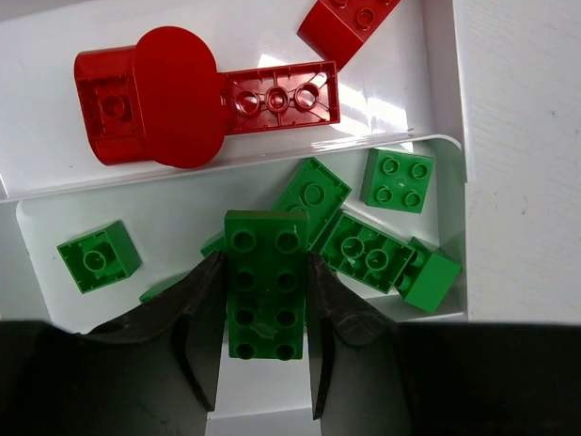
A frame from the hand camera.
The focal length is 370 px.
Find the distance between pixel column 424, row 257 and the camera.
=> 0.206m.
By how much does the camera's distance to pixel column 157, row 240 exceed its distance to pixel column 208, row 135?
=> 0.053m.
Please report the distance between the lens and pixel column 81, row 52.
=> 0.193m.
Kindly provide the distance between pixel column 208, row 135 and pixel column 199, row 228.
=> 0.071m.
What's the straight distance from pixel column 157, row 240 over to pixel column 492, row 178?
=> 0.210m.
